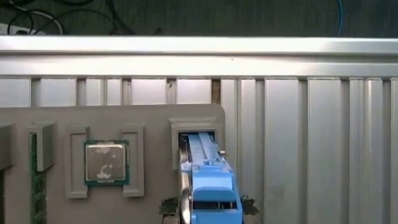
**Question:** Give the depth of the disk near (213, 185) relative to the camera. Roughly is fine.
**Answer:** Around 5 inches.

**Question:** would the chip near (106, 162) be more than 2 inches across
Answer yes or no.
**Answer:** No

